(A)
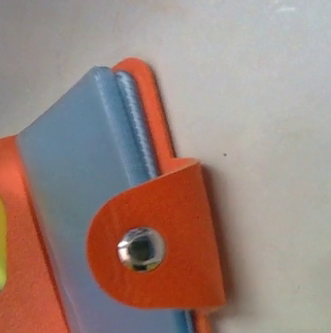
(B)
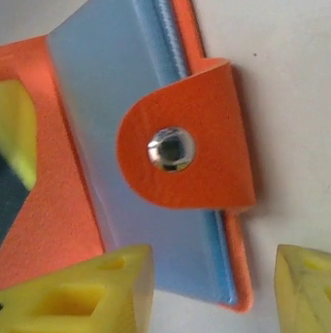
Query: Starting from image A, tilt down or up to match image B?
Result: down
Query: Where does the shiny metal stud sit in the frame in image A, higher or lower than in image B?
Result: lower
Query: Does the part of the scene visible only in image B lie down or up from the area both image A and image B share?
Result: down
